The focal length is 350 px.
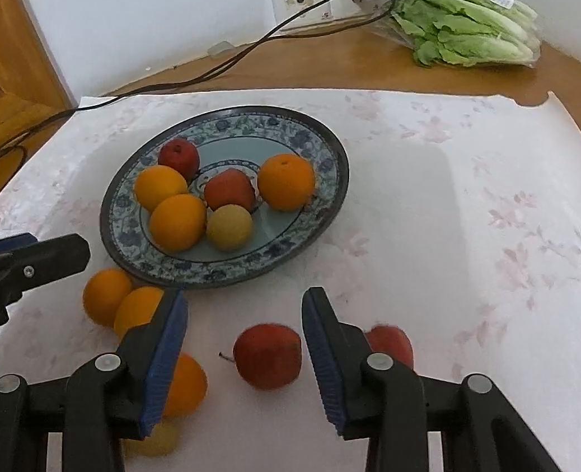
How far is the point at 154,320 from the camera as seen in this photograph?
9.5 cm

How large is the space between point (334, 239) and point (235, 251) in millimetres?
59

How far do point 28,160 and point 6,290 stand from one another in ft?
1.222

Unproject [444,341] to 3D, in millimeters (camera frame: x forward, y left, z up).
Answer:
(156, -78, -54)

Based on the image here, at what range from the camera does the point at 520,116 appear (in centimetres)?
25.7

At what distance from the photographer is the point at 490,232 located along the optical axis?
189 mm

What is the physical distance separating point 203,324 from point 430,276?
127mm

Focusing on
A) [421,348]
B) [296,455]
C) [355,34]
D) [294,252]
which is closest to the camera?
[296,455]

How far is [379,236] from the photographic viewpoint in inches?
7.98

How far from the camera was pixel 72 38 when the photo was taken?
0.347 meters

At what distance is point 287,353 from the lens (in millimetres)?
140

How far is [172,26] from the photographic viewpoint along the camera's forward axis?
39.6 cm

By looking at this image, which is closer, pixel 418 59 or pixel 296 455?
pixel 296 455

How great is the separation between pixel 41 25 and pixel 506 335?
0.579 metres

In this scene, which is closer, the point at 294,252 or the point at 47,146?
the point at 294,252

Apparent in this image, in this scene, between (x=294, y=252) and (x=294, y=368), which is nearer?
(x=294, y=368)

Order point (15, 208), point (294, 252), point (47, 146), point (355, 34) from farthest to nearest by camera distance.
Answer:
point (355, 34)
point (47, 146)
point (15, 208)
point (294, 252)

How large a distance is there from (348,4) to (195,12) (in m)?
0.236

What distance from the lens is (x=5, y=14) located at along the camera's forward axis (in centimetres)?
26.3

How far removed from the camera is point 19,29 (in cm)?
28.9

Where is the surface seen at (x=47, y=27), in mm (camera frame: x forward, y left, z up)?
(318, 323, 281)

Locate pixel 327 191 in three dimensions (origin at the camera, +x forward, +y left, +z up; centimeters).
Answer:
(21.5, -2.3, 2.7)

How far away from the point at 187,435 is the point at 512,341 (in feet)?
0.550
